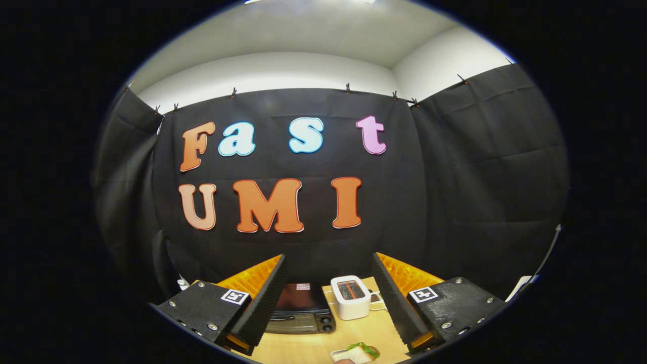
Question: distance from camera to point (374, 72), in centimeters? Just the number.
Answer: 162.5

Question: How far from the camera would you say the white pop-up toaster seen at (351, 297) is, in centimeters? Just the number.
Answer: 44.7

Question: please estimate depth for point (309, 170)
Give it in centimeters. Just the number.
Answer: 82.7

